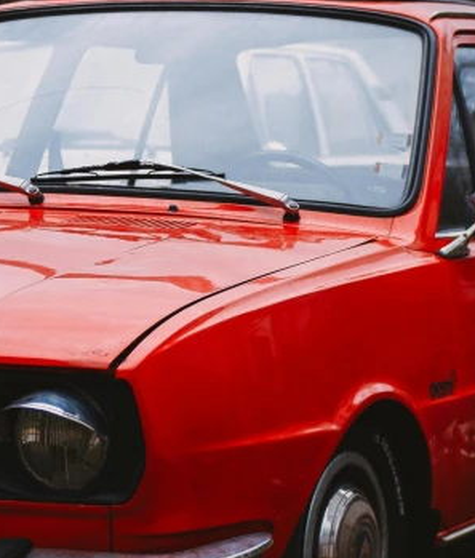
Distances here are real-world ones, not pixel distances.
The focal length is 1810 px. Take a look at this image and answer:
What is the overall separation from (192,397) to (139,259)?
514mm

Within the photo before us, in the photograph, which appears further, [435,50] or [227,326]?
[435,50]

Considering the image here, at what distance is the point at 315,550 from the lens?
400 centimetres

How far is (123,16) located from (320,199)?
3.08 feet

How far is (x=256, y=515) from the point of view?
12.2 feet

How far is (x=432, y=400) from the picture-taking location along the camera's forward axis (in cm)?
448

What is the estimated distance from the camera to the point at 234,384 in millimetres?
3658

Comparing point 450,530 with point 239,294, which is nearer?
point 239,294

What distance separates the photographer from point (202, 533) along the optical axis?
11.8 ft

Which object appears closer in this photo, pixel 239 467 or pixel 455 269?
pixel 239 467

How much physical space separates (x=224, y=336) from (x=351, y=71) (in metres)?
1.53

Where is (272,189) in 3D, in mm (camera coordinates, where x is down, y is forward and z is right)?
(-229, 4611, 90)

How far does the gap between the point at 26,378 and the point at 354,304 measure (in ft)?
3.04

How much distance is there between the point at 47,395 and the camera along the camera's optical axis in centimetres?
350

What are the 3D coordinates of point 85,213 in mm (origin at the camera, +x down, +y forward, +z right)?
(-163, 4494, -378)

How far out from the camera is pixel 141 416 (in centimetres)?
346

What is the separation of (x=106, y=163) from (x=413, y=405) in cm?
104

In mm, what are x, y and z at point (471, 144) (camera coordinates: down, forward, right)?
(-376, 5042, 654)

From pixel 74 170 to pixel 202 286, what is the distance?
1.04 meters

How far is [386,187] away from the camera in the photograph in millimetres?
4678

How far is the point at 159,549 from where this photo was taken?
3.53 m
